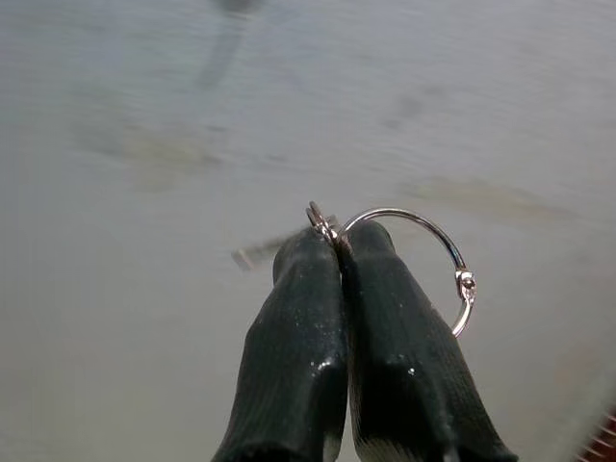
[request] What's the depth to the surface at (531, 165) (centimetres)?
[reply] Looks like 31.9 centimetres.
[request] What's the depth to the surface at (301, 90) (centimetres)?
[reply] Looks like 29.3 centimetres.
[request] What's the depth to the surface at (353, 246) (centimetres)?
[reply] Looks like 8.3 centimetres.
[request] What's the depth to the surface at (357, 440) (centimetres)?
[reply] Looks like 6.7 centimetres.
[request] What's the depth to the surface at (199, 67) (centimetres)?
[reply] Looks like 28.5 centimetres.
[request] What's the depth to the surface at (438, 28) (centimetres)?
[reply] Looks like 27.4 centimetres.
